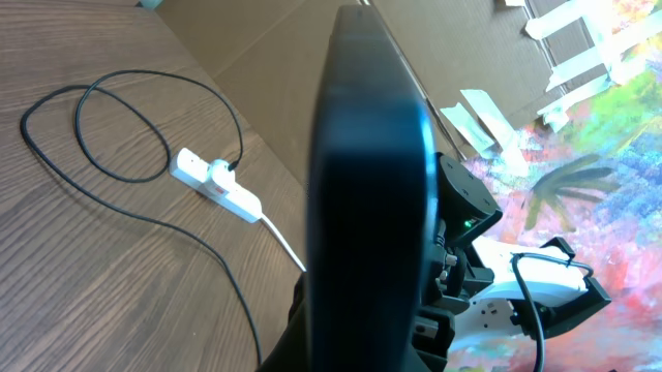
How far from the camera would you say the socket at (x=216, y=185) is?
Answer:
about 0.604 m
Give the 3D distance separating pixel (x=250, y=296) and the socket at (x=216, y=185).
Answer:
about 0.205 m
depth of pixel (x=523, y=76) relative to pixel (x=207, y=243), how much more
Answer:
about 0.297 m
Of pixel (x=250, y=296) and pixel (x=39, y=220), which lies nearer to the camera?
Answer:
pixel (x=39, y=220)
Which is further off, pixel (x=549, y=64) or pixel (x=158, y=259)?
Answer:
pixel (x=549, y=64)
